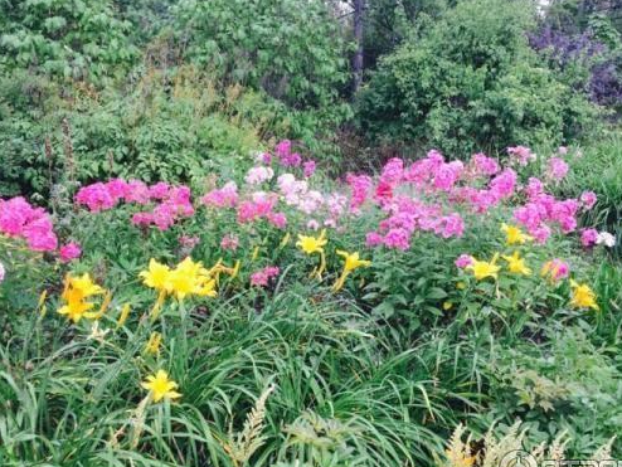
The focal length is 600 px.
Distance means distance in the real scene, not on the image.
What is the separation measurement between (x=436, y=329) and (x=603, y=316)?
3.63 feet

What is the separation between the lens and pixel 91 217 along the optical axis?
294 centimetres

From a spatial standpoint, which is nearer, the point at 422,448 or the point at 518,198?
the point at 422,448

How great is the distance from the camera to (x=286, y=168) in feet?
18.2

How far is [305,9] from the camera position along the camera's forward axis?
6.88m

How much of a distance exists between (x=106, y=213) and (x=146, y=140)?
1898 mm

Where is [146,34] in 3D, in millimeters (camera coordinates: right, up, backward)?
(-2034, 2463, -7407)

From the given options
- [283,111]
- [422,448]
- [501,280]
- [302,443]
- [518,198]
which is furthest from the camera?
[283,111]

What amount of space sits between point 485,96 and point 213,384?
584cm

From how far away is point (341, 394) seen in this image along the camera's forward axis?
221cm

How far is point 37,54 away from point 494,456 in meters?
5.80

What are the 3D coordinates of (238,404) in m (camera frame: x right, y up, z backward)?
(-0.26, -0.61, -2.16)

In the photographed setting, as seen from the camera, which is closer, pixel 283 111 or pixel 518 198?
pixel 518 198

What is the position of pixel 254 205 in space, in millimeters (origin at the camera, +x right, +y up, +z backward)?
(-276, 137, -2968)

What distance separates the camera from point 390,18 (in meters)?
10.0

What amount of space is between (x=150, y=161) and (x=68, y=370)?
2744 millimetres

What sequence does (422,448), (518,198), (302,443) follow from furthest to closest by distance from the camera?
(518,198) → (422,448) → (302,443)

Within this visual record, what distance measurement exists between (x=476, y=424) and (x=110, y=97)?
4512mm

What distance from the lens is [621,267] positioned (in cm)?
371

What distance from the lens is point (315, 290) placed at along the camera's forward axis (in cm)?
284

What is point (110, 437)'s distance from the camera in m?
1.80

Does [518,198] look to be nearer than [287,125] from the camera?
Yes

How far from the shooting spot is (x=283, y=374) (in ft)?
7.10
